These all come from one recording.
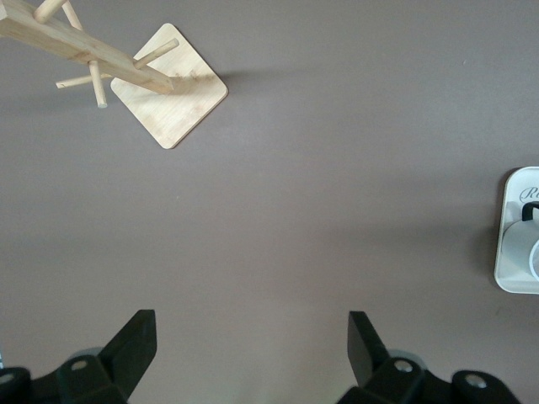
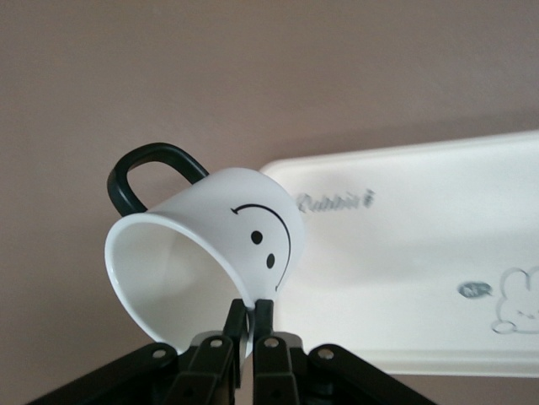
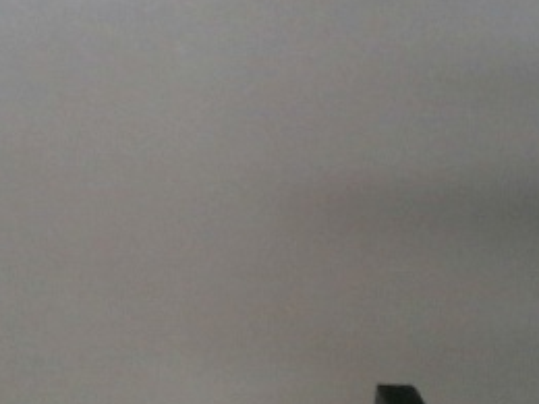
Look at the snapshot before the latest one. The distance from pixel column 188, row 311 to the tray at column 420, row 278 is 22.5cm.
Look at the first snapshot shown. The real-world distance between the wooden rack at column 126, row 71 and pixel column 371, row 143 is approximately 39.4cm.
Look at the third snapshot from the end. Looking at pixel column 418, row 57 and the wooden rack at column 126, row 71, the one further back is pixel column 418, row 57.
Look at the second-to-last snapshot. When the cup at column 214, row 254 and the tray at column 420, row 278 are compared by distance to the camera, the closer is the cup.
